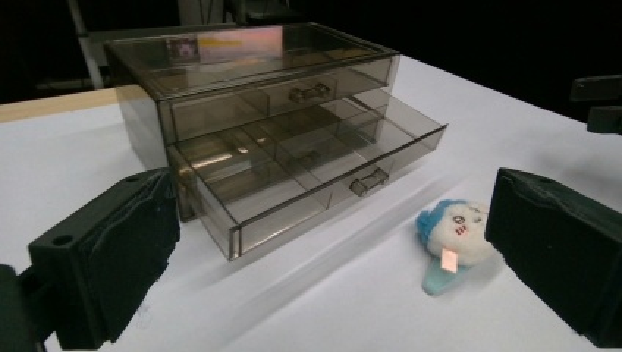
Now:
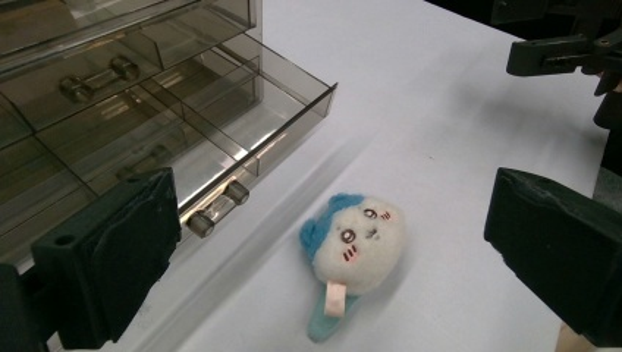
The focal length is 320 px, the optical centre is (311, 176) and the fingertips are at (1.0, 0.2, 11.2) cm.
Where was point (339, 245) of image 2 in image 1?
[452, 224]
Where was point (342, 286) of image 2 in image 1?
[454, 254]
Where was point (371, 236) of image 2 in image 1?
[478, 222]
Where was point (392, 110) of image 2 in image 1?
[481, 161]
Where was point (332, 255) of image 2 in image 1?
[447, 230]
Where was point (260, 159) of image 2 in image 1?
[394, 159]
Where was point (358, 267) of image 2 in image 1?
[467, 240]
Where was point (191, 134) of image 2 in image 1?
[333, 149]
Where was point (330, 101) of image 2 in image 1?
[440, 137]
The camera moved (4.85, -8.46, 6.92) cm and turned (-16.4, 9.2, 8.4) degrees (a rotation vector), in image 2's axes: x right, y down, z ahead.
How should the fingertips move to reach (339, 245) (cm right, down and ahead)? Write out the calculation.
Same point in image 1: (452, 224)
Lens distortion: small
Corrected for the turn = (452, 224) rotated by (16.4, -9.2, -8.4) degrees = (393, 115)
Parallax in y = 115 - 245 = -130 px
Pixels from centre = 115 - 176 = -61 px
Depth = (focal length × move down - pixels from centre × move ahead) / parallax = (320 × (-8.46) - (-61) × 6.92) / (-130) = (-2707.2 - (-422.12)) / (-130) = -2285.08 / (-130) = 17.6 cm
Right of the camera = (x - centre x) × depth / focal length = (339 - 311) × 17.6 / 320 = 1.5 cm
Down from the camera = (y - centre y) × depth / focal length = (245 - 176) × 17.6 / 320 = 3.8 cm
From the fingertips = (right, down, depth) - fingertips = (1.5, 3.8, 17.6) - (1.0, 0.2, 11.2) = (0.5, 3.6, 6.4) cm
Would the fingertips close on that exact spot? no
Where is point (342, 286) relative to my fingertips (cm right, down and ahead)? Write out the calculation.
Same point in image 1: (454, 254)
Lens distortion: small
Corrected for the turn = (454, 254) rotated by (16.4, -9.2, -8.4) degrees = (396, 143)
Parallax in y = 143 - 286 = -143 px
Pixels from centre = 143 - 176 = -33 px
Depth = (focal length × move down - pixels from centre × move ahead) / parallax = (320 × (-8.46) - (-33) × 6.92) / (-143) = (-2707.2 - (-228.36)) / (-143) = -2478.84 / (-143) = 17.3 cm
Right of the camera = (x - centre x) × depth / focal length = (342 - 311) × 17.3 / 320 = 1.7 cm
Down from the camera = (y - centre y) × depth / focal length = (286 - 176) × 17.3 / 320 = 5.9 cm
From the fingertips = (right, down, depth) - fingertips = (1.7, 5.9, 17.3) - (1.0, 0.2, 11.2) = (0.7, 5.7, 6.1) cm
Would the fingertips close on that exact spot? no
